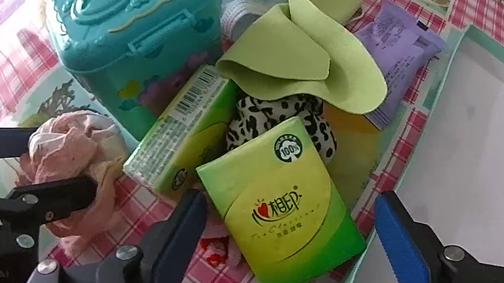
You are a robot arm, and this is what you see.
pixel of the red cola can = Not in frame
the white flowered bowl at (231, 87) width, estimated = No white flowered bowl visible
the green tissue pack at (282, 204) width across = 4.6 cm
